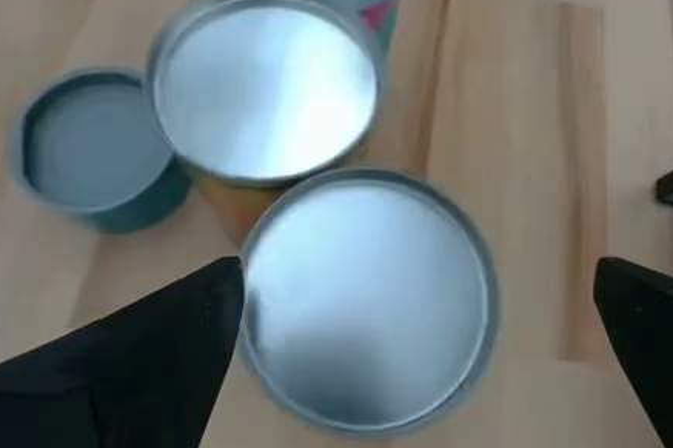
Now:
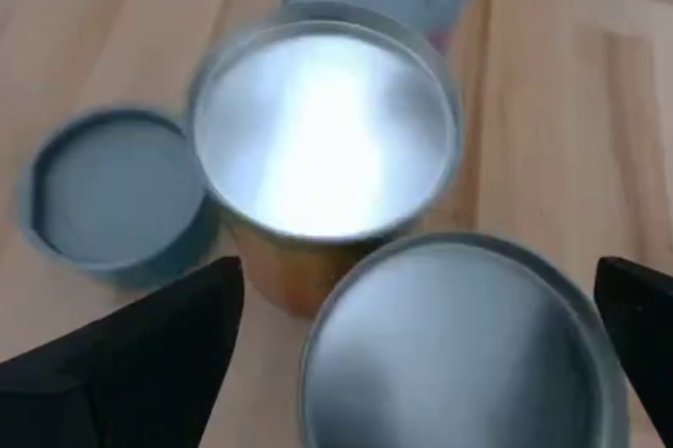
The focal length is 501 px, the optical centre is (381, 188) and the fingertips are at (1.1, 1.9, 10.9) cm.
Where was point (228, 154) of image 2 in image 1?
[184, 114]
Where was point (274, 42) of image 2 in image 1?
[226, 13]
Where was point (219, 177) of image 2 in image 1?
[175, 132]
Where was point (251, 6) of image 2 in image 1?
out of view
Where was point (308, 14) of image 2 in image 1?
out of view
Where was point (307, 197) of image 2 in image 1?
[251, 148]
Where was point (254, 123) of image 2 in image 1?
[207, 86]
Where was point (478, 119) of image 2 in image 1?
[434, 82]
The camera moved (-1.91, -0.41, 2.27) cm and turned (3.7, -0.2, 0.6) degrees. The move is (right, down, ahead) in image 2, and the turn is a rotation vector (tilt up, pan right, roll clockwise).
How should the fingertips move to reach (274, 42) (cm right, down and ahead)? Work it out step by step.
Same point in image 1: (226, 13)
Lens distortion: small
With the camera's turn undone = (226, 13) rotated by (-3.7, 0.2, -0.6) degrees = (229, 50)
Disparity in x = 229 - 274 = -45 px
Pixels from centre = 229 - 381 = -152 px
Depth = (focal length × move right - pixels from centre × move ahead) / disparity = (501 × (-1.91) - (-152) × 2.27) / (-45) = (-956.91 - (-345.04)) / (-45) = -611.87 / (-45) = 13.6 cm
Right of the camera = (x - centre x) × depth / focal length = (274 - 381) × 13.6 / 501 = -2.9 cm
Down from the camera = (y - centre y) × depth / focal length = (42 - 188) × 13.6 / 501 = -4.0 cm
Offset = (right, down, depth) - fingertips = (-2.9, -4.0, 13.6) - (1.1, 1.9, 10.9) = (-4.0, -5.9, 2.7) cm
Between the fingers? no
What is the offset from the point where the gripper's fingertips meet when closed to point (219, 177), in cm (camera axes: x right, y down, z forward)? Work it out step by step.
Same point in image 1: (175, 132)
Lens distortion: small
With the camera's turn undone = (175, 132) rotated by (-3.7, 0.2, -0.6) degrees = (178, 167)
Disparity in x = 178 - 219 = -41 px
Pixels from centre = 178 - 381 = -203 px
Depth = (focal length × move right - pixels from centre × move ahead) / disparity = (501 × (-1.91) - (-203) × 2.27) / (-41) = (-956.91 - (-460.81)) / (-41) = -496.1 / (-41) = 12.1 cm
Right of the camera = (x - centre x) × depth / focal length = (219 - 381) × 12.1 / 501 = -3.9 cm
Down from the camera = (y - centre y) × depth / focal length = (177 - 188) × 12.1 / 501 = -0.3 cm
Offset = (right, down, depth) - fingertips = (-3.9, -0.3, 12.1) - (1.1, 1.9, 10.9) = (-5.0, -2.2, 1.2) cm
Between the fingers? no
